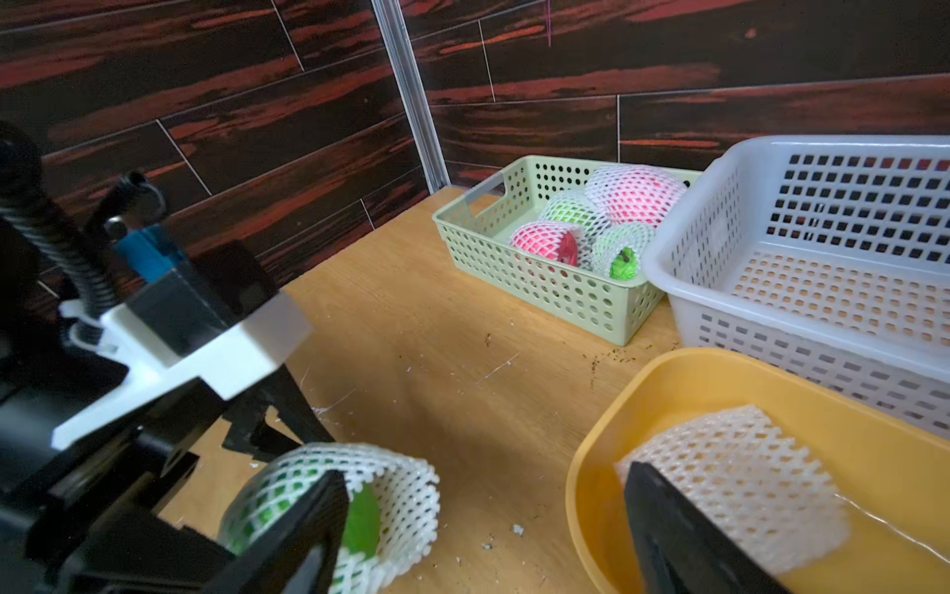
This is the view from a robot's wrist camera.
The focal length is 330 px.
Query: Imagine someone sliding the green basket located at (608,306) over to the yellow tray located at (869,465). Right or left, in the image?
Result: right
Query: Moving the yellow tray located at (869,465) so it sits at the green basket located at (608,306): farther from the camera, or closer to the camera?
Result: farther
